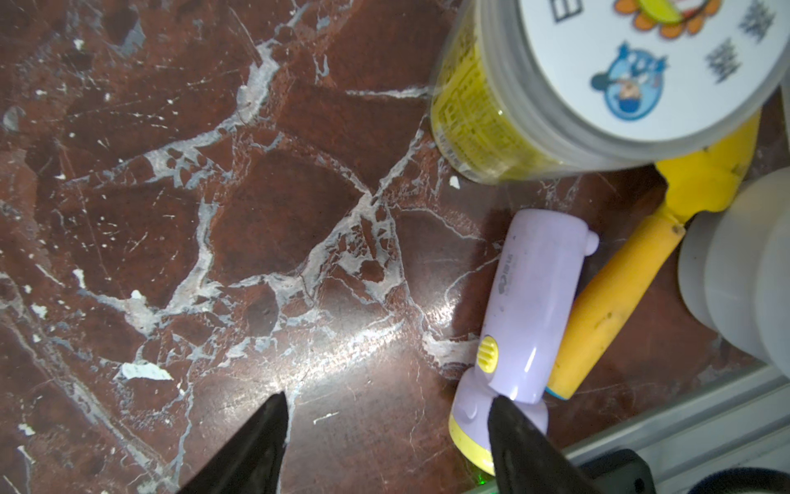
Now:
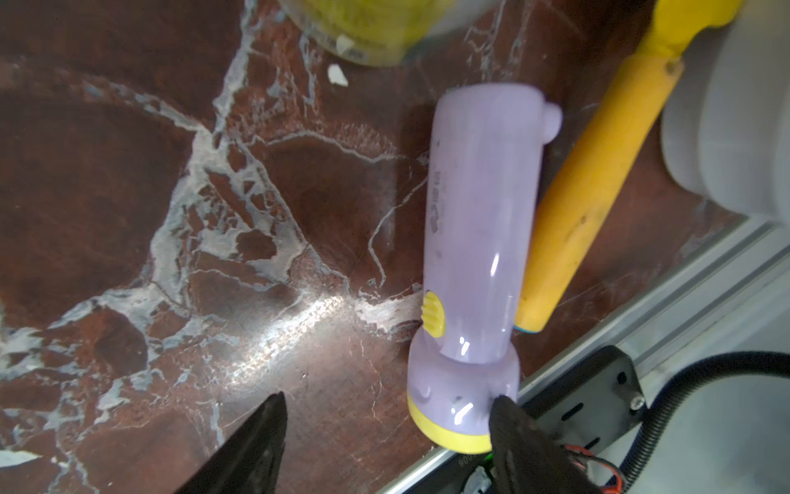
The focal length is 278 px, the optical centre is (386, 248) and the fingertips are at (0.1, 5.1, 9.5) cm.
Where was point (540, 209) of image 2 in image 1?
[577, 300]
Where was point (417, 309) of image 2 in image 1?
[467, 355]
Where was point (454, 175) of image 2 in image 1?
[523, 259]
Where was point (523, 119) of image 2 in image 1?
[573, 236]
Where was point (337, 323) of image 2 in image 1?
[406, 346]
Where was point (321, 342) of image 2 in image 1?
[390, 357]
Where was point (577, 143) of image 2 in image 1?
[609, 262]
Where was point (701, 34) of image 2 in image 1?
[700, 214]
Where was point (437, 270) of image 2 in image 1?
[499, 320]
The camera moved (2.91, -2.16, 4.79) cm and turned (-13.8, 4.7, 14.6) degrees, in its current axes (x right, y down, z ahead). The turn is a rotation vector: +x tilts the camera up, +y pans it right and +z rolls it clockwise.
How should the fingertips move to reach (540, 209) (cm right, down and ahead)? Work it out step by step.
Match in image 1: (577, 300)
Lens distortion: small, but non-square pixels can throw off triangulation
Depth ≈ 11.3 cm
Right of the camera = (x − centre x) × depth / focal length = (540 − 386) × 11.3 / 278 = 6.3 cm
Down from the camera = (y − centre y) × depth / focal length = (209 − 248) × 11.3 / 278 = -1.6 cm
Offset = (right, down, depth) − fingertips = (6.3, -1.6, 11.3) − (0.1, 5.1, 9.5) = (6.2, -6.7, 1.8) cm
Between the fingers? no
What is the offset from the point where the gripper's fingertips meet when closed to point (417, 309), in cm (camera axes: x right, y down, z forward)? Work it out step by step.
Match in image 1: (467, 355)
Lens distortion: small, but non-square pixels can throw off triangulation
Depth ≈ 13.5 cm
Right of the camera ≈ 1.5 cm
Down from the camera ≈ 2.8 cm
Offset = (right, down, depth) − fingertips = (1.5, 2.8, 13.5) − (0.1, 5.1, 9.5) = (1.4, -2.3, 4.0) cm
Between the fingers? no
